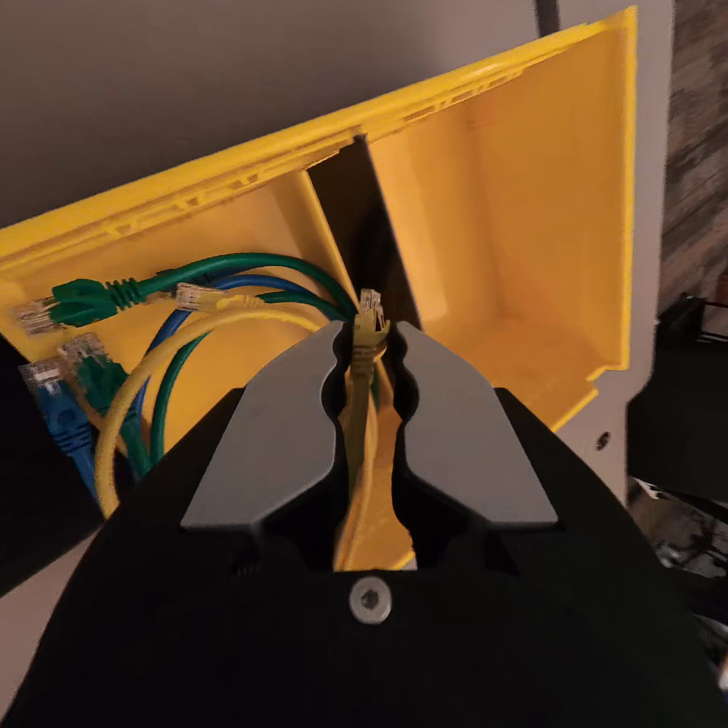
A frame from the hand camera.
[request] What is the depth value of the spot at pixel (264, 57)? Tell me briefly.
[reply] Around 181 mm.
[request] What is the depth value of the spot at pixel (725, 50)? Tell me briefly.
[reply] Around 1490 mm.
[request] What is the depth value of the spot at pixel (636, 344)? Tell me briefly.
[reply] Around 475 mm.
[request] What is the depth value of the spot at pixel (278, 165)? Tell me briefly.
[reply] Around 136 mm.
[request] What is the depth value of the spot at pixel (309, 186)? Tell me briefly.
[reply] Around 209 mm.
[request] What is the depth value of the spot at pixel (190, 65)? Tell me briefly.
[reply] Around 169 mm.
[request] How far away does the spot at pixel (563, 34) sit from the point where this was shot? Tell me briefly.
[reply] Somewhere near 141 mm.
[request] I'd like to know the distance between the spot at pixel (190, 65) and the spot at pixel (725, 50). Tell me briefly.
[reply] Somewhere around 2482 mm.
